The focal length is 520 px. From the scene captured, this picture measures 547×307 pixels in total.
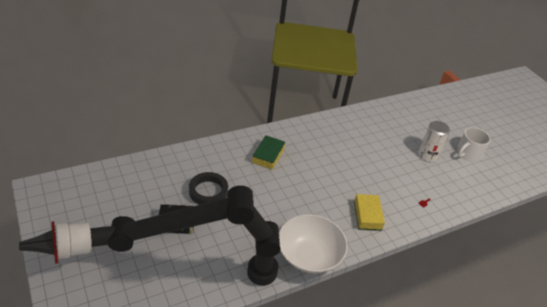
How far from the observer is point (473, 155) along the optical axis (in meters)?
1.610

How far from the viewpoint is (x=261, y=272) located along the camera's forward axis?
1.215 metres

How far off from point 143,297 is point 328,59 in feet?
5.772

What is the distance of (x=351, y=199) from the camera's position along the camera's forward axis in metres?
1.460

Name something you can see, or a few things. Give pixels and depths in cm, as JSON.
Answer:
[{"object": "sponge", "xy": [368, 212], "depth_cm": 138.3}, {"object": "can", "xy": [434, 141], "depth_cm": 154.9}, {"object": "bowl", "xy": [312, 243], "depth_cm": 132.9}]

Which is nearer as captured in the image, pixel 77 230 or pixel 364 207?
pixel 77 230

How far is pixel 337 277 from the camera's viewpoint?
222.9 centimetres

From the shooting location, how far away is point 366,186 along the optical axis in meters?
1.503

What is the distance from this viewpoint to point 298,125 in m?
1.673

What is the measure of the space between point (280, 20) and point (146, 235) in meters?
1.938

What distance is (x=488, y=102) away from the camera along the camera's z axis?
1.887 meters

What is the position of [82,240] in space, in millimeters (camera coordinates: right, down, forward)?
(-409, 187, 1138)

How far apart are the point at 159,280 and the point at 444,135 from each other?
90.6cm

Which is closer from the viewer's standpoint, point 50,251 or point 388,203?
point 50,251

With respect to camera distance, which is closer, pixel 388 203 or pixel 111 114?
pixel 388 203

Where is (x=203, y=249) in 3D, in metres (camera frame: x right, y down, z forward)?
(-0.171, 0.237, 1.289)

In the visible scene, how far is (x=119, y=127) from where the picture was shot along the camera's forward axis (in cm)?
278.4

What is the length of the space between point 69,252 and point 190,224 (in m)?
0.265
